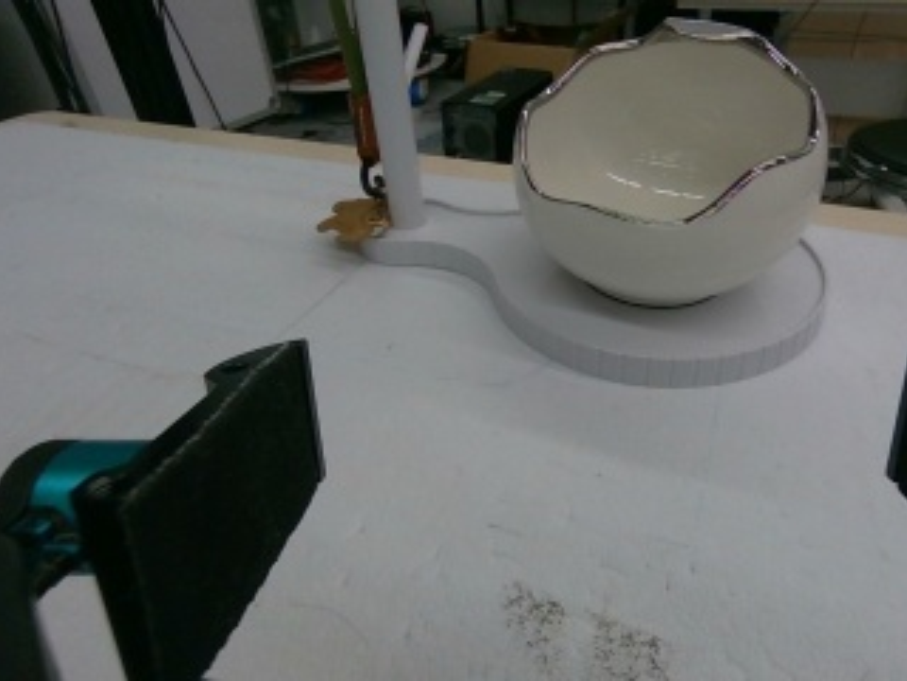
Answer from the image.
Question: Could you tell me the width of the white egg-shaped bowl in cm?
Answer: About 12.5 cm across.

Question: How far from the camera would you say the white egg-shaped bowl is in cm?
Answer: The depth is 31.1 cm.

